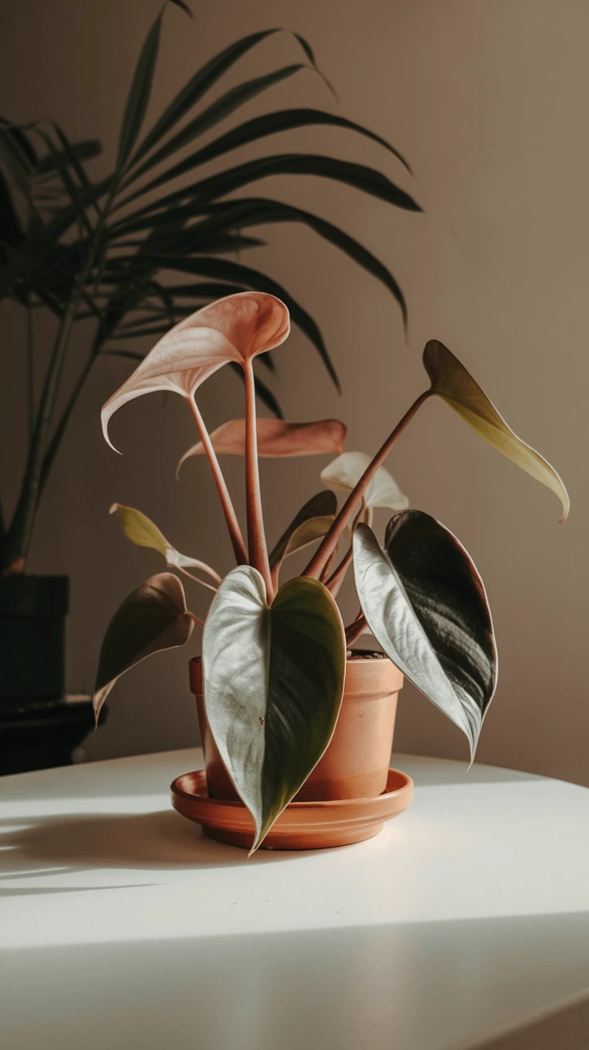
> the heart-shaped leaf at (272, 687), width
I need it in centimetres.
Probably around 7.5 cm.
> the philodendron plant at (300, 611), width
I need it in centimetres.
Probably around 32.4 cm.
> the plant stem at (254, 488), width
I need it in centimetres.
Probably around 0.9 cm.
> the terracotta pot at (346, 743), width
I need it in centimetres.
Probably around 12.7 cm.
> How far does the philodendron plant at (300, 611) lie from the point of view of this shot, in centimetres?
Approximately 72.7 cm.
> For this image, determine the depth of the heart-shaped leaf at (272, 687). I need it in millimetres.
About 687 mm.
